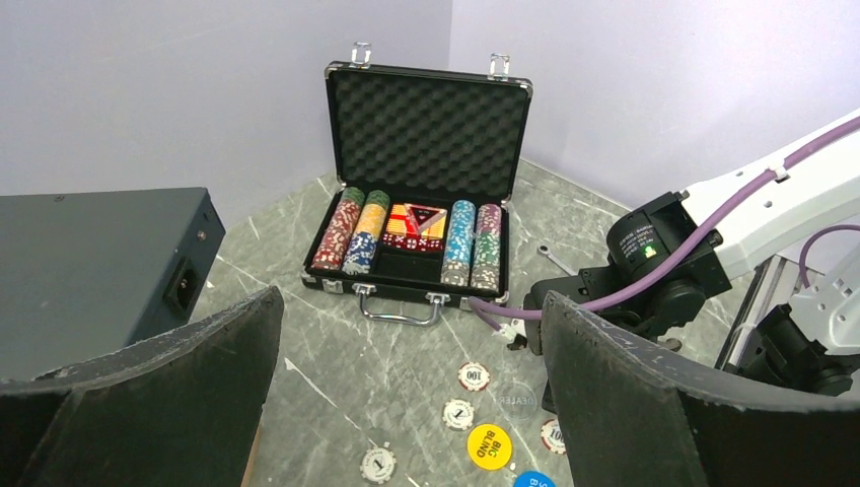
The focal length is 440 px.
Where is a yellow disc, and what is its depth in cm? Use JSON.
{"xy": [488, 443], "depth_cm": 49.5}
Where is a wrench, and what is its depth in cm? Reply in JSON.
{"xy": [545, 251], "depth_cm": 71.4}
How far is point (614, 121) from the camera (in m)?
0.79
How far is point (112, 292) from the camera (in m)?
0.23
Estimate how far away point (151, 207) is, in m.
0.29
